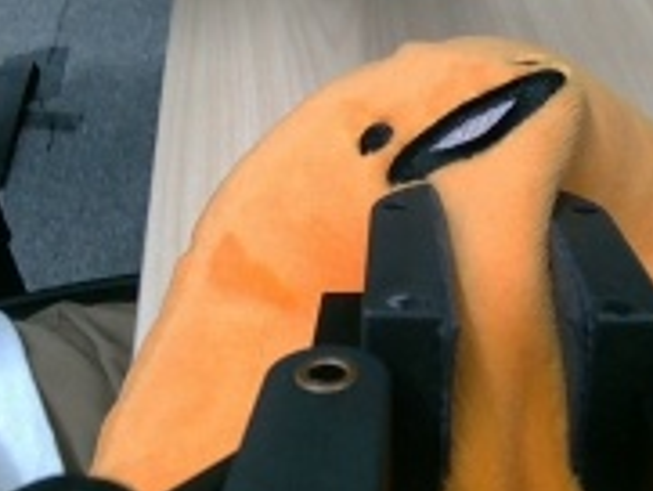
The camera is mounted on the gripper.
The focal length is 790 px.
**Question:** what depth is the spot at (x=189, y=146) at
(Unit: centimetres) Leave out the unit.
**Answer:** 28.0

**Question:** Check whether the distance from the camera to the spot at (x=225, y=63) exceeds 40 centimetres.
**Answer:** Nope

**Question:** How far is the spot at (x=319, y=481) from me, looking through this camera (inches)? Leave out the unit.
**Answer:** 2.2

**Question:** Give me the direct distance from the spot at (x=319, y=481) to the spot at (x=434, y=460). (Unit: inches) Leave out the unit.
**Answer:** 0.9

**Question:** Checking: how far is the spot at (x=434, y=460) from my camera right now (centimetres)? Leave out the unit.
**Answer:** 7.5

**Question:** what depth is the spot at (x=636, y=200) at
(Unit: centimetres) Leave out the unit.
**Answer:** 11.4

